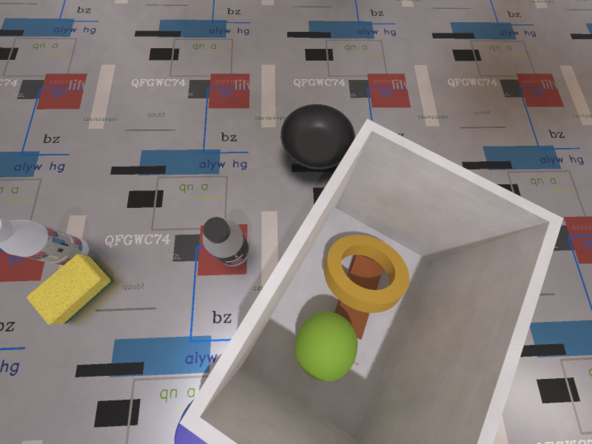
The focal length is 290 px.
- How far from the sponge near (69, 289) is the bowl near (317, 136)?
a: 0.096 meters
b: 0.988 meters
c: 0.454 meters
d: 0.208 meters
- c: 0.454 meters
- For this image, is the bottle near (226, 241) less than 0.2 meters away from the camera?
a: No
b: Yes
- a: No
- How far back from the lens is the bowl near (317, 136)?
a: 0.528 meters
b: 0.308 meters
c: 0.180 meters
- a: 0.528 meters
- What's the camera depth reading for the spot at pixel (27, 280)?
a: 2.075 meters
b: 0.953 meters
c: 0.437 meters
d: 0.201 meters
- c: 0.437 meters
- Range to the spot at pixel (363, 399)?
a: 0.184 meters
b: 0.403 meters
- b: 0.403 meters
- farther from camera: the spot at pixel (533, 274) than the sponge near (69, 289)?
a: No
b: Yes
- a: No
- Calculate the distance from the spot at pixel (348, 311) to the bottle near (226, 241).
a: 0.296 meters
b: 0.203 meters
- b: 0.203 meters
